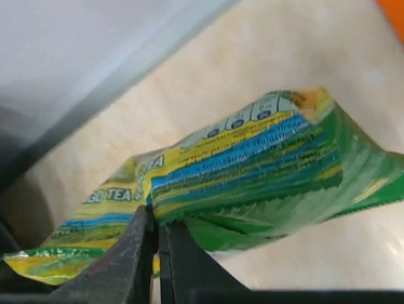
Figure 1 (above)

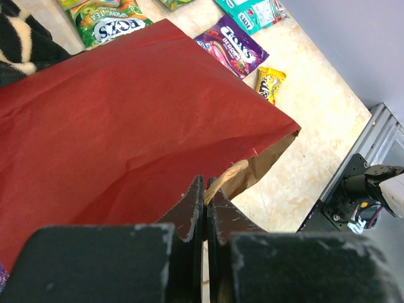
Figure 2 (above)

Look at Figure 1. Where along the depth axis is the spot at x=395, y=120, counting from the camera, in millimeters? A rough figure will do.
286 millimetres from the camera.

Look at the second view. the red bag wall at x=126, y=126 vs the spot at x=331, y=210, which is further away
That would be the spot at x=331, y=210.

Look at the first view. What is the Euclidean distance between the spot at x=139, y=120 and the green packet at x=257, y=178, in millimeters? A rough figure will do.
Looks like 286 millimetres.

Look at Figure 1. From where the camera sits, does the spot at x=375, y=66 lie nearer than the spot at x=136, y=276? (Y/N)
N.

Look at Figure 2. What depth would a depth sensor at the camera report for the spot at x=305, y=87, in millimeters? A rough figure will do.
599 millimetres, roughly.

